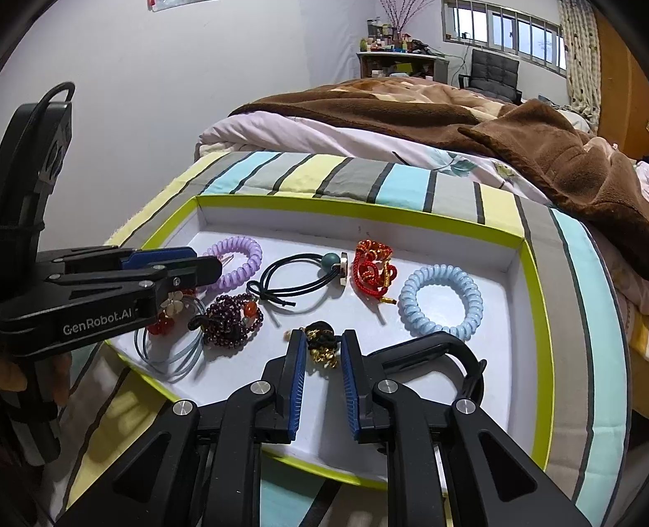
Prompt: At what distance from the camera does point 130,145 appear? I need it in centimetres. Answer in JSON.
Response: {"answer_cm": 81.4}

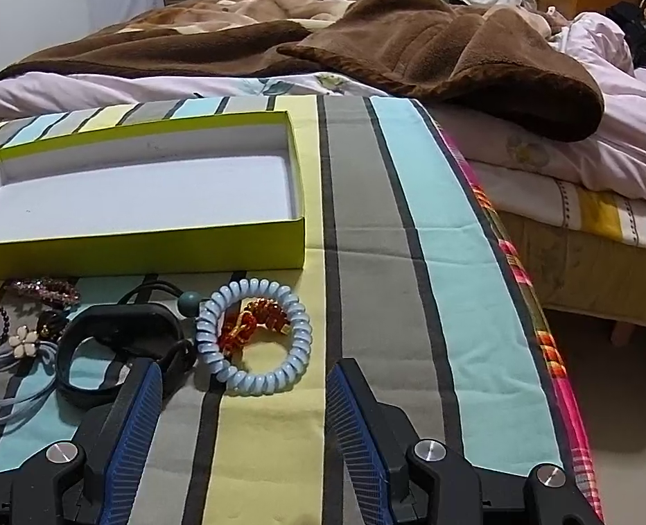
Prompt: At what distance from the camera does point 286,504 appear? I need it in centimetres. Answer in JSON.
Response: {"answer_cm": 14.1}

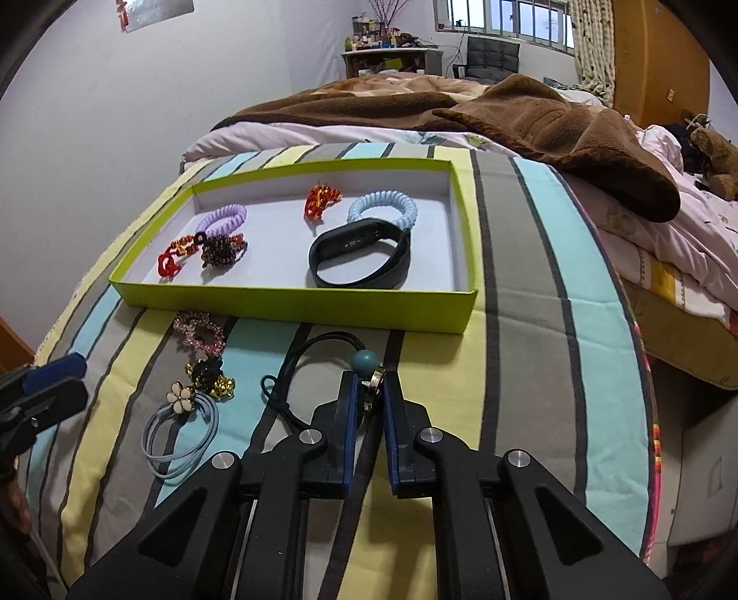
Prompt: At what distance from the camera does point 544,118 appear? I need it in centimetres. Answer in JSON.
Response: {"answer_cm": 38.3}

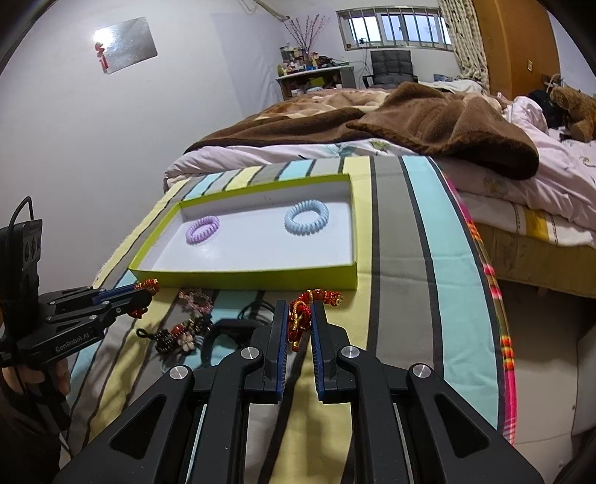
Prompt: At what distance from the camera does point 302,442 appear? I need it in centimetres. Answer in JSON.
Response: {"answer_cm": 10.7}

